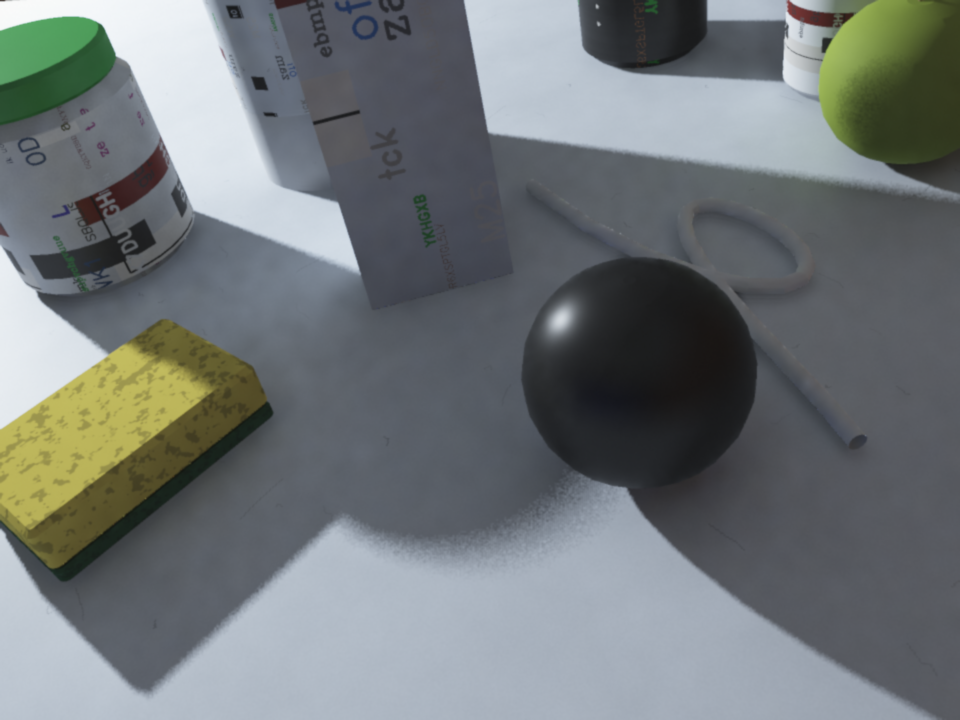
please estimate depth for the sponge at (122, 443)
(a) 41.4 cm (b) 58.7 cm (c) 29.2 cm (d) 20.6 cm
(c) 29.2 cm
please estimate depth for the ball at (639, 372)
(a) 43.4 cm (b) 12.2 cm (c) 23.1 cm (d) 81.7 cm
(c) 23.1 cm
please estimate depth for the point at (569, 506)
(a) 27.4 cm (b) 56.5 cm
(a) 27.4 cm
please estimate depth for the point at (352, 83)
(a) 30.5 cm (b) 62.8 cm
(a) 30.5 cm
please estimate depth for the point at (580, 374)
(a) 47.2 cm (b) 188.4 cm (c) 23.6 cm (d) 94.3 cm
(c) 23.6 cm
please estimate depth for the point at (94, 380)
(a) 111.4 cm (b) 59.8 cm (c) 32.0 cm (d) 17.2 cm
(c) 32.0 cm
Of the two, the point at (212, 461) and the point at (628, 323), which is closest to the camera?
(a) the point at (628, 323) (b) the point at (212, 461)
(a) the point at (628, 323)
